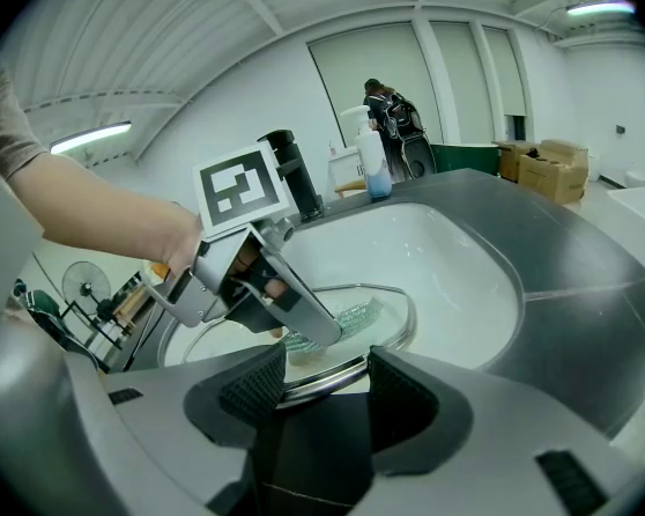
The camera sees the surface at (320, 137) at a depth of 90 inches.
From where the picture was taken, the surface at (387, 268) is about 13 inches away.
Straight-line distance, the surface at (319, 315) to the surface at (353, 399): 3 inches.
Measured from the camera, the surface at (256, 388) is 3 inches away.
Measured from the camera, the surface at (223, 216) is 4 inches away.
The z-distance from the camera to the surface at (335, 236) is 14 inches.
